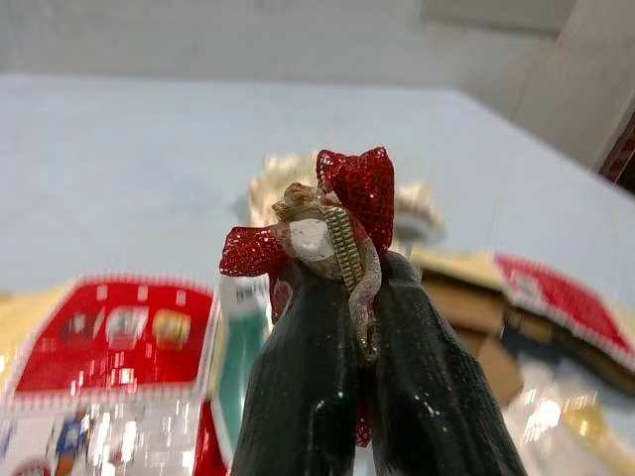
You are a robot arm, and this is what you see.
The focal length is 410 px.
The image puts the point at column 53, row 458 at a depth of 14.6 centimetres.
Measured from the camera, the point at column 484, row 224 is 36.3 centimetres away.
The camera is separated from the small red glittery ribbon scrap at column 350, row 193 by 8.2 centimetres.
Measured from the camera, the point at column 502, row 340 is 23.8 centimetres away.
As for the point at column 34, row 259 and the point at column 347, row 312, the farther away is the point at column 34, row 259.
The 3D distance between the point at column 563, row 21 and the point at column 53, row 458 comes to 103.1 centimetres.
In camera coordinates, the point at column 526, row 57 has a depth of 83.2 centimetres.
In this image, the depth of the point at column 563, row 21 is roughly 81.3 centimetres.
